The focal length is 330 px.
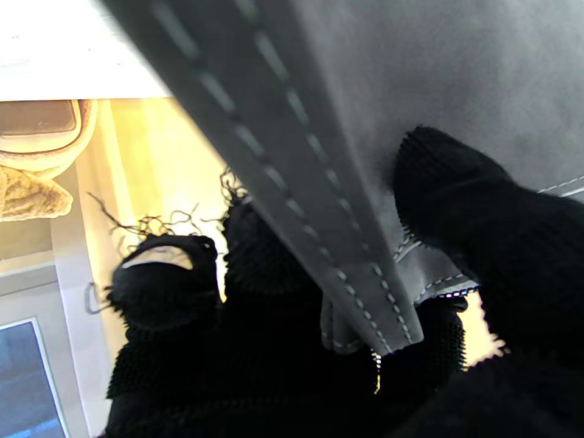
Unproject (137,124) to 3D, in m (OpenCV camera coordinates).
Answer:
(-0.213, -0.132, 0.484)

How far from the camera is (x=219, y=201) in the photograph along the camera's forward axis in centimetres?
52.1

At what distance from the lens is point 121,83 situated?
409 millimetres

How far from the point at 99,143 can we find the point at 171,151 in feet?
0.29

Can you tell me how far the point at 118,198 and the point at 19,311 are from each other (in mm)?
167

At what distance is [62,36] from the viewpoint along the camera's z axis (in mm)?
269

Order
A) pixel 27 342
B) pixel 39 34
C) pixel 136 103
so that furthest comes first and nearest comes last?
1. pixel 136 103
2. pixel 27 342
3. pixel 39 34

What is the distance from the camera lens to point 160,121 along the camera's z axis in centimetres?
49.7

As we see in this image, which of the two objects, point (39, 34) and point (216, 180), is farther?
point (216, 180)

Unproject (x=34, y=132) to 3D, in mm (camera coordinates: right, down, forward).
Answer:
(-313, -106, 432)

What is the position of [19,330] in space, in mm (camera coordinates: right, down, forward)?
(-314, 129, 410)

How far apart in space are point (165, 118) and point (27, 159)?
0.17 meters

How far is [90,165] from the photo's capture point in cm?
45.2

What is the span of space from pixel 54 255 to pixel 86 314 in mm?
83

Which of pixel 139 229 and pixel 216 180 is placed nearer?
pixel 139 229

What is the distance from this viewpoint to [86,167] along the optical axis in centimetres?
45.0

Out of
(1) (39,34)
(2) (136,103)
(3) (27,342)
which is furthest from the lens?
(2) (136,103)

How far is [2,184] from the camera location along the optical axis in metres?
0.41

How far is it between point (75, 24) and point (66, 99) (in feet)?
0.77

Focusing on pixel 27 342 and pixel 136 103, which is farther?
pixel 136 103

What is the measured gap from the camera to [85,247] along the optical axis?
1.440 ft

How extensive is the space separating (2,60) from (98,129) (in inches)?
6.49

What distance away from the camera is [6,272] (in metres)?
0.40
